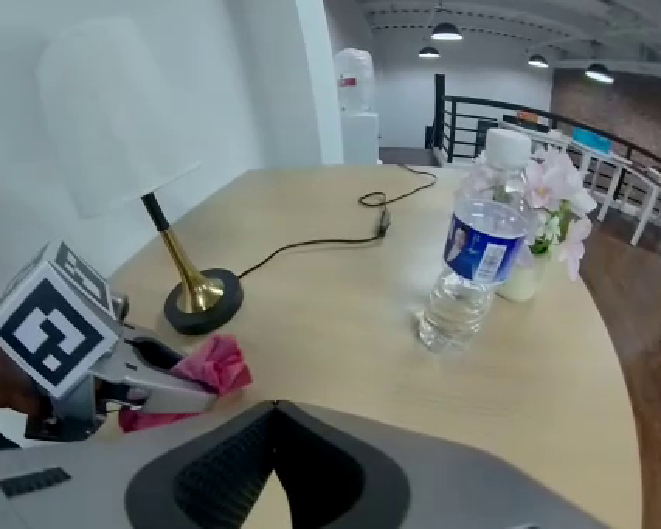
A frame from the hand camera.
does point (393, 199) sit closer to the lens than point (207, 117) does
Yes.
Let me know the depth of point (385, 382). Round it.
9 in.
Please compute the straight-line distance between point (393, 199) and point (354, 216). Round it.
5 in.
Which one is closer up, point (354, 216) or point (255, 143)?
Point (354, 216).
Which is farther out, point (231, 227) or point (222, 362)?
Point (231, 227).
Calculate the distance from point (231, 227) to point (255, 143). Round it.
28 in.
